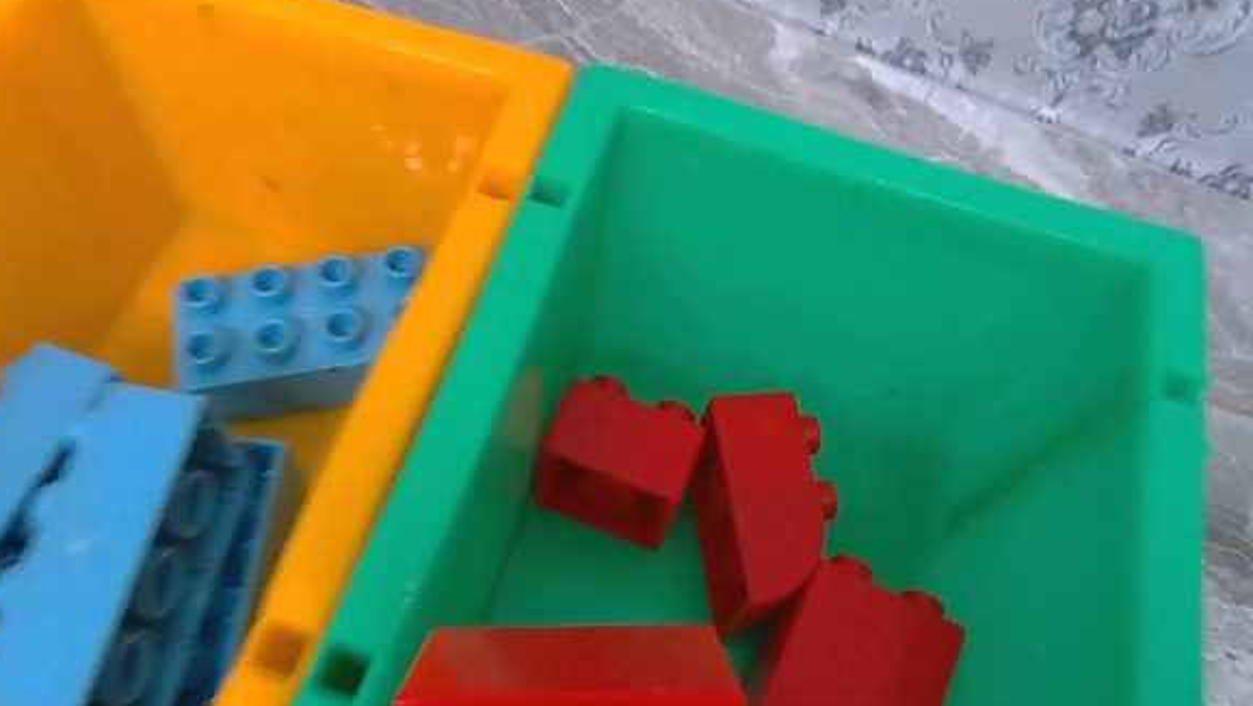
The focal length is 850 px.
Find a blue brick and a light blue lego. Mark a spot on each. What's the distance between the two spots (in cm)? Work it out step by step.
Blue brick: pixel (76, 665), depth ~ 13.3 cm
Light blue lego: pixel (273, 341), depth ~ 20.0 cm
Difference in the image plane ~ 6.2 cm
Depth difference = 20.0 - 13.3 = 6.7 cm
Distance = sqrt(difference in the image plane**2 + depth difference**2) = sqrt(6.2**2 + 6.7**2) = 9.1 cm
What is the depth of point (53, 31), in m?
0.17
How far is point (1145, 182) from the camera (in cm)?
26.3
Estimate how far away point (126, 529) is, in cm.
14.3
